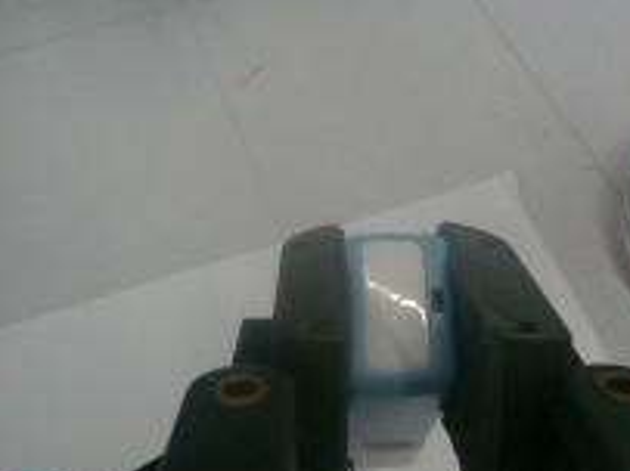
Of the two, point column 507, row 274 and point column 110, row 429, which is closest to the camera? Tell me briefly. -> Point column 507, row 274 sits closer.
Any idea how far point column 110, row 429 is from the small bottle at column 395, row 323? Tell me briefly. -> Estimated: 10.3 cm.
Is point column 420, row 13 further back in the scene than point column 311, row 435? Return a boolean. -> True
